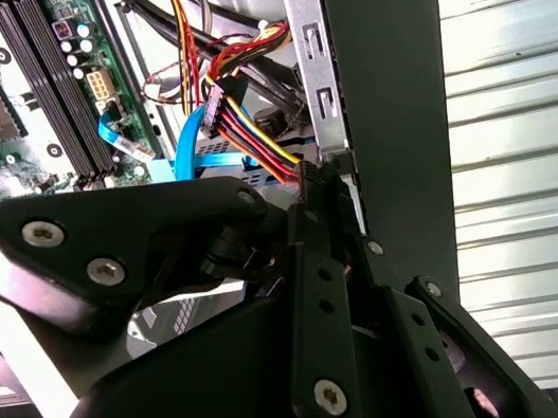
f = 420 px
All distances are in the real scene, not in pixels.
Q: How far would I have to move to get from the point at (6, 247) to the point at (546, 414) in a straight line? Roughly is fine. Answer in a sentence.
A: It's about 11 centimeters.
Q: What's the range from the camera to the point at (469, 73)? Roughly is fine. Answer in a sentence.
A: I'd estimate 31 centimeters.
Q: depth check: the point at (145, 212) vs the point at (177, 382), which is farther
Tell me briefly.
A: Looks like the point at (145, 212).
Q: Say the depth of the point at (6, 247). Roughly is fine. Tell me briefly.
A: Close to 7 centimeters.
Q: Is the point at (529, 119) in excess of 75 centimeters from the lens? Yes or no?
A: no
Q: What depth does the camera see the point at (546, 414) at? Roughly is fine. Answer in a sentence.
A: I'd estimate 8 centimeters.
